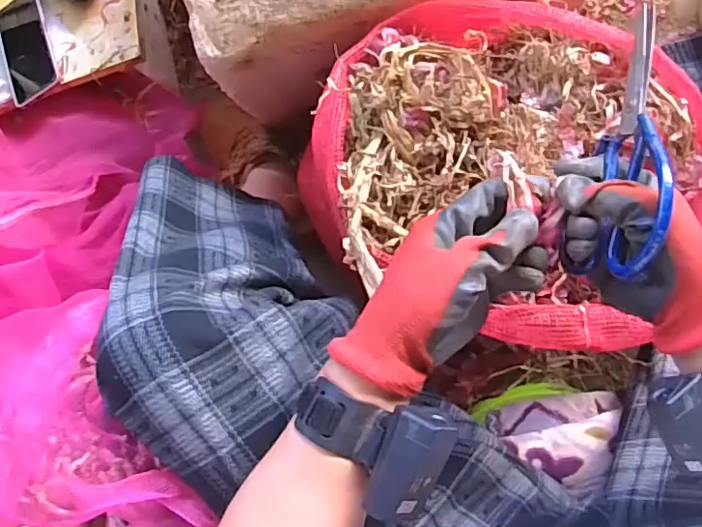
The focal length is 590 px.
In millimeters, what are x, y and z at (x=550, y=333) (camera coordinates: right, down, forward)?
(153, 59, 446)

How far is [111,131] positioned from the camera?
712mm

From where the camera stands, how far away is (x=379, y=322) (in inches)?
13.09

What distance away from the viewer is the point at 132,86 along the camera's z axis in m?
0.72

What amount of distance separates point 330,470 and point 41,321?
0.32m

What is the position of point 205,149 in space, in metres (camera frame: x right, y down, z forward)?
(-0.203, -0.150, 0.793)

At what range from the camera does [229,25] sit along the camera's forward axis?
1.733 ft

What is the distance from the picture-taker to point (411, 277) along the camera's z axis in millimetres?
332

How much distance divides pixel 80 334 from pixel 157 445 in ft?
0.66

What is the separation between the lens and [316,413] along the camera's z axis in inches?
13.08

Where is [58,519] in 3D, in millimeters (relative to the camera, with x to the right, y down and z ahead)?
(-240, 218, 409)

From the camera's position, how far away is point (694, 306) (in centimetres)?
29.7

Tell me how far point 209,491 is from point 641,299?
0.30m

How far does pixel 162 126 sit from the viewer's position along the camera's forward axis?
2.505 feet

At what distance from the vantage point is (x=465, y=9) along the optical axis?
1.596ft

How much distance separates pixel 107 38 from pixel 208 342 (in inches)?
19.54
